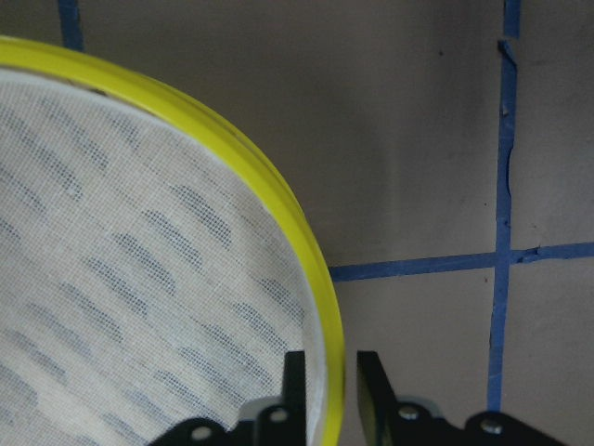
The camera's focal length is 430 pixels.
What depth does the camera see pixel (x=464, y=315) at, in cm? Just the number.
28.0

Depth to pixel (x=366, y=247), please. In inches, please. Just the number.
10.3

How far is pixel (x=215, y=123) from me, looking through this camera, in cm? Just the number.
12.4

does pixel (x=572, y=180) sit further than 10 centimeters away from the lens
yes

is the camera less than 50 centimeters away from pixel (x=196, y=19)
yes

